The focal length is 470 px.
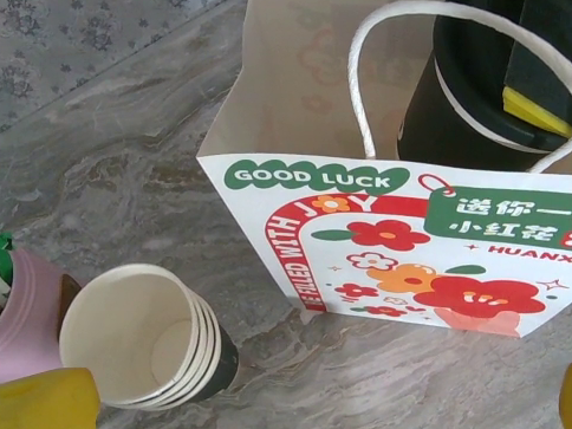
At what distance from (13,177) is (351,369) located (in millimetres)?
455

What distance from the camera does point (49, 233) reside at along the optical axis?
0.532m

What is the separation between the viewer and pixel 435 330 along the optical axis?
0.414 metres

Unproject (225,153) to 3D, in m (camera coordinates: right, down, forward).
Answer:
(-0.029, -0.030, 0.229)

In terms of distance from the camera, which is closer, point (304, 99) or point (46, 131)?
point (304, 99)

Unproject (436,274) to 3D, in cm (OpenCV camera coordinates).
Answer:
(9.9, 3.9, 29.8)

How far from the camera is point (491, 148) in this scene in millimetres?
187

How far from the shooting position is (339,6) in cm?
25.0

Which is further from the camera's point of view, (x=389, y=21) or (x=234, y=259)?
(x=234, y=259)

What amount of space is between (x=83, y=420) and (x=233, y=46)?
57.5 cm

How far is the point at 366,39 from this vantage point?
0.269 m

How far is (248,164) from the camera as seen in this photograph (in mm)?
214

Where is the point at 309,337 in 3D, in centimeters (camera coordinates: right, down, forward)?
(2.2, 11.5, 43.2)

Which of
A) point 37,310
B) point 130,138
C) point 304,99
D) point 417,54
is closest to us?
point 417,54

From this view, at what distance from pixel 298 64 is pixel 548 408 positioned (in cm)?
34.2

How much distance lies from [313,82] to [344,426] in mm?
285

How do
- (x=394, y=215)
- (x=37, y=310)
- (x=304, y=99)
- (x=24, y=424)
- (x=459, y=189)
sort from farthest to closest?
(x=37, y=310) → (x=304, y=99) → (x=394, y=215) → (x=459, y=189) → (x=24, y=424)

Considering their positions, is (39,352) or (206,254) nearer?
(39,352)

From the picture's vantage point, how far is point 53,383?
0.084 m

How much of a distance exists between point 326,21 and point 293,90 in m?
0.057

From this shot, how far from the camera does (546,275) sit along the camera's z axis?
263mm

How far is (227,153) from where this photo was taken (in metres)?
0.232

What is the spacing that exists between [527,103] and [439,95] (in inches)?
2.28
